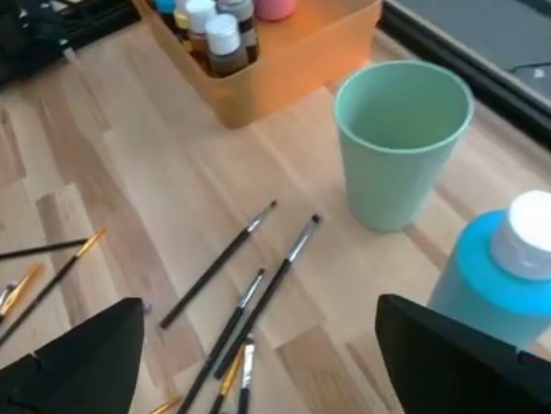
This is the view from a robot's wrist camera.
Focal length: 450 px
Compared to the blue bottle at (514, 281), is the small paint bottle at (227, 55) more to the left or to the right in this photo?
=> Left
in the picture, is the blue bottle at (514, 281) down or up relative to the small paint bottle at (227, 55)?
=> Down
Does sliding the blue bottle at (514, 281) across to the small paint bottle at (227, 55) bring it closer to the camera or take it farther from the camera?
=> Farther
